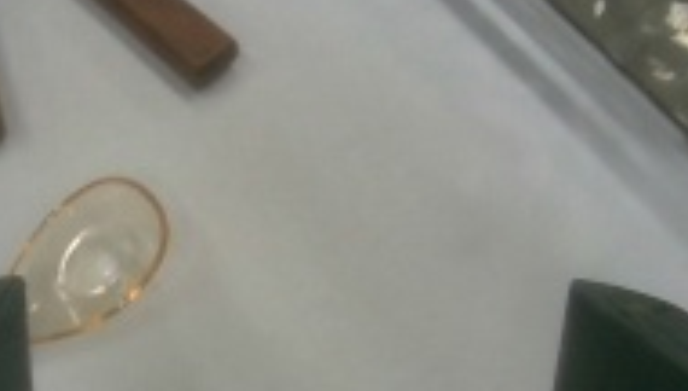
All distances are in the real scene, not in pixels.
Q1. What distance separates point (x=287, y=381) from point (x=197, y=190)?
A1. 5.3cm

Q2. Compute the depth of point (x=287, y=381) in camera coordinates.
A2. 17.6cm

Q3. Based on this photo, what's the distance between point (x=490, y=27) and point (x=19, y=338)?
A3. 18.0cm

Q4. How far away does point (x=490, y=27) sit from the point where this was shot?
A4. 23.8cm

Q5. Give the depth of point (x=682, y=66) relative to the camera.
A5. 22.0cm

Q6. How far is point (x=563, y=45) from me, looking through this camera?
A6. 23.9cm

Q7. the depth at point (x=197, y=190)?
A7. 19.3cm

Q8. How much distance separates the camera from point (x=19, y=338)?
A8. 8.9cm

